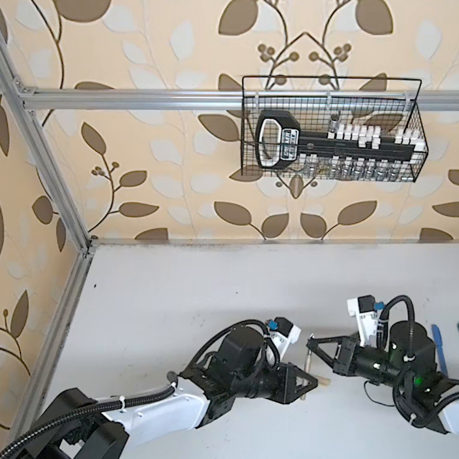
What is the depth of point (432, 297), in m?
1.111
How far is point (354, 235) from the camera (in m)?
1.229
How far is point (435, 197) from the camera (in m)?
1.132
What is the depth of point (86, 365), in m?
1.002
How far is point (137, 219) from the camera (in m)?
1.213
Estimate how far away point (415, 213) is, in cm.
118.7
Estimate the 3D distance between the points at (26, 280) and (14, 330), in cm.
12.3
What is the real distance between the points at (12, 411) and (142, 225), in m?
0.554
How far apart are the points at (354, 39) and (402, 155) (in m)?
0.243
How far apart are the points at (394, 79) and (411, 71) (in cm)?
3.8
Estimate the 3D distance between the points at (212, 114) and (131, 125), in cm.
18.5
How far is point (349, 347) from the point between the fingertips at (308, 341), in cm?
10.9
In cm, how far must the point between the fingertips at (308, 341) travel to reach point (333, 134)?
39.0
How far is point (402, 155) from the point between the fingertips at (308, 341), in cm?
39.7
